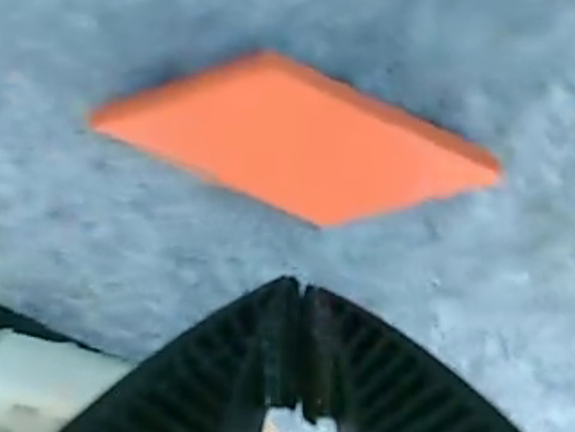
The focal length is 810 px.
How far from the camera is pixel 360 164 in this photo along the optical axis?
142mm

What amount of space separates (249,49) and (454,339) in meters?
0.075

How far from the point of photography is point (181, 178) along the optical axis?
6.21 inches

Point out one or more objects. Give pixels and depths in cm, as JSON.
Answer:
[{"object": "flat orange wooden parallelogram", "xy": [298, 138], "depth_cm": 14.1}]

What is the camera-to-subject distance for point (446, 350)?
0.564ft

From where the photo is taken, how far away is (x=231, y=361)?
0.351 ft

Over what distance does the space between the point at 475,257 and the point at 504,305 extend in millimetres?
13

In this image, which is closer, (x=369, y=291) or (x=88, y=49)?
(x=88, y=49)

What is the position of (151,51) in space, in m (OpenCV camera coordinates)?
(-0.024, -0.030, 0.145)

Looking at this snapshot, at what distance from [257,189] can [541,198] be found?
0.178 ft

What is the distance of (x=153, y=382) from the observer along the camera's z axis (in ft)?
0.333

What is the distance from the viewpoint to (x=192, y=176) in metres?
0.157

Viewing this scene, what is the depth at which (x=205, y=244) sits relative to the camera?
165 mm

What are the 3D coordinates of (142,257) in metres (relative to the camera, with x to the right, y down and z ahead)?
(-0.029, 0.008, 0.168)

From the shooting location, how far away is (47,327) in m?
0.179

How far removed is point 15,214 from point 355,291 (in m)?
0.069

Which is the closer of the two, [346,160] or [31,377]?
[346,160]
